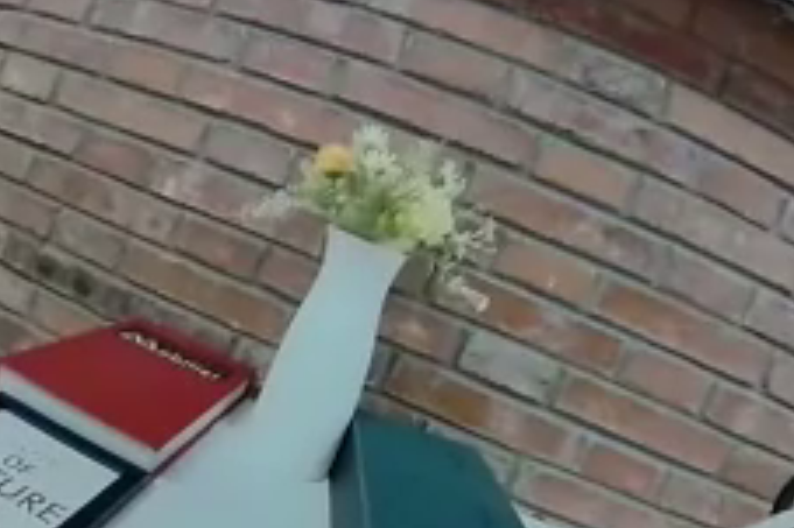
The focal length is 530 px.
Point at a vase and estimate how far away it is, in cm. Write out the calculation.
Location: (313, 386)
Opposite edges: (283, 342), (365, 373)
Size in the image = √((365 - 283)² + (373 - 342)²) = 88 px
Actual size ≈ 8.2 cm
Distance = focal length · actual size / size in the image = 530 · 8.2 / 88 = 49.4 cm
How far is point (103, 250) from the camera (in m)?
0.662
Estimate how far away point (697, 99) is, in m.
0.511
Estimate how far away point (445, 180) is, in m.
0.502
